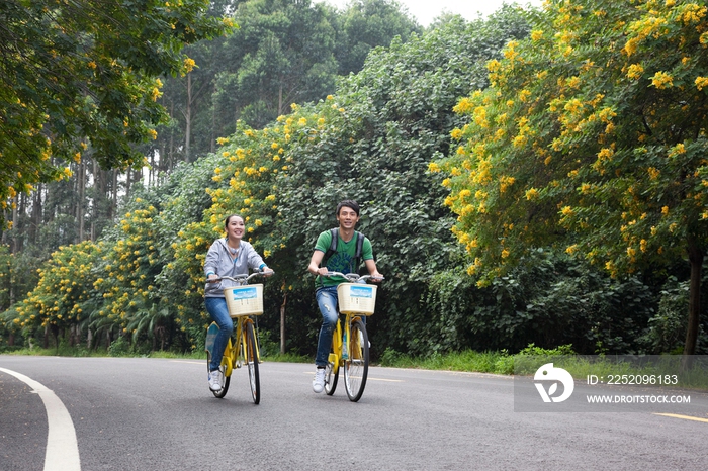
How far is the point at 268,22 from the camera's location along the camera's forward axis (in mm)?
46844

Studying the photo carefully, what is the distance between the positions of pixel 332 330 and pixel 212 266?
52.4 inches

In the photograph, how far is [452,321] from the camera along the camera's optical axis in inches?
714

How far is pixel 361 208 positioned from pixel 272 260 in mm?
3468

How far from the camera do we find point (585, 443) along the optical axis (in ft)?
17.9

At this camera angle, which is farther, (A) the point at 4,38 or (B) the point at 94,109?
(B) the point at 94,109

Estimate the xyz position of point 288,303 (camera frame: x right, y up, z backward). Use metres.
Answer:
(-2.06, -2.16, -26.28)

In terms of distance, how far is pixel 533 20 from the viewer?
13195 millimetres

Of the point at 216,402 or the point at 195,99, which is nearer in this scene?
the point at 216,402

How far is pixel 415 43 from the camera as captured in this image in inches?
947

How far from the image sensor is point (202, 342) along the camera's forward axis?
28.8 meters

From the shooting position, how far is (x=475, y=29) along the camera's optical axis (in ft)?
76.9

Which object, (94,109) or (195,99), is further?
(195,99)

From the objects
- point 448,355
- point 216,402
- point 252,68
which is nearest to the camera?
point 216,402

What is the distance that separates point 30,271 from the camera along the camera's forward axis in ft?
168

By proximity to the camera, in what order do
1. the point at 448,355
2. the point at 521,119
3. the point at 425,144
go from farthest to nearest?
1. the point at 425,144
2. the point at 448,355
3. the point at 521,119

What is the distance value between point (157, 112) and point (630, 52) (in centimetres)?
603

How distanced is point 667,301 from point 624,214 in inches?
232

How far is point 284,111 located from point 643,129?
38.5 meters

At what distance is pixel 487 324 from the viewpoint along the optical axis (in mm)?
17641

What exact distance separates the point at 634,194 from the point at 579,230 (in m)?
1.94

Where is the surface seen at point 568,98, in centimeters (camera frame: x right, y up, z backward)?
(308, 196, -1188)

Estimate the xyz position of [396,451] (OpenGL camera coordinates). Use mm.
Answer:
(271, -1359, -5227)
